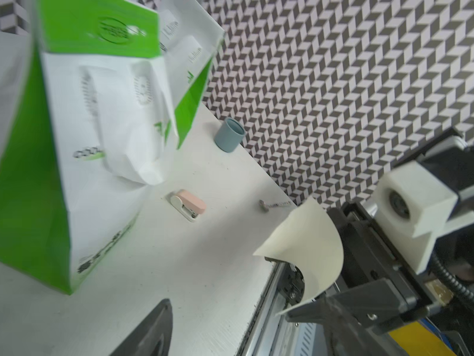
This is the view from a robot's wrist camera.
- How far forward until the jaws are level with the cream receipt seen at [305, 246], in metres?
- Looks like 0.064 m.
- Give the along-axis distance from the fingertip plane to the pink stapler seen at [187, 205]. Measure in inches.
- Close to 10.9 in.
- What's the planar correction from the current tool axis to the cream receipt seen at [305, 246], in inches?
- It's 2.1 in right and 0.9 in down.
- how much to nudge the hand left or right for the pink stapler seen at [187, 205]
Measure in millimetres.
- Roughly 101 mm left.
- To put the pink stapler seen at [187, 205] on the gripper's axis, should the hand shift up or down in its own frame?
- Go down.
